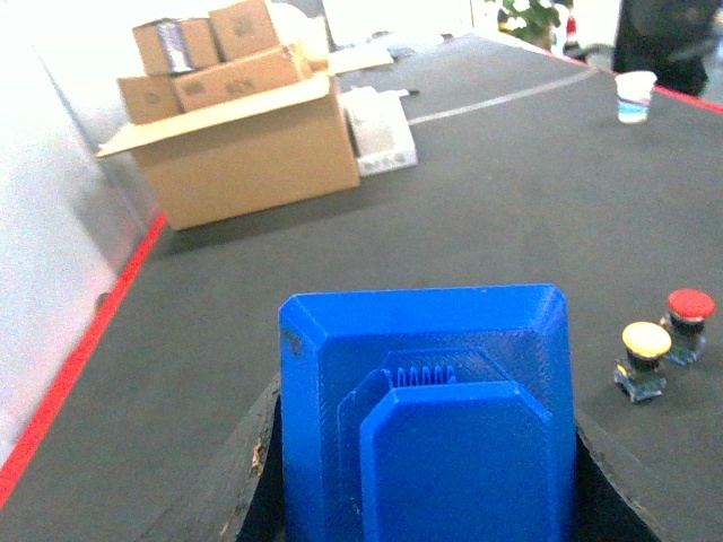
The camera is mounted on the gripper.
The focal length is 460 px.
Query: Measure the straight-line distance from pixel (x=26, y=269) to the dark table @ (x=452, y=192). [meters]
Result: 0.777
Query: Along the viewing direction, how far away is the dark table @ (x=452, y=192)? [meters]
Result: 0.945
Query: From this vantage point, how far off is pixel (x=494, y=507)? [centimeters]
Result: 6.8
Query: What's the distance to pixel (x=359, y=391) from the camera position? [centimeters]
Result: 6.8
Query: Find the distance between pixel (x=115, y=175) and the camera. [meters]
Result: 1.085
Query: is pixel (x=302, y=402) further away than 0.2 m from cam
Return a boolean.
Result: false
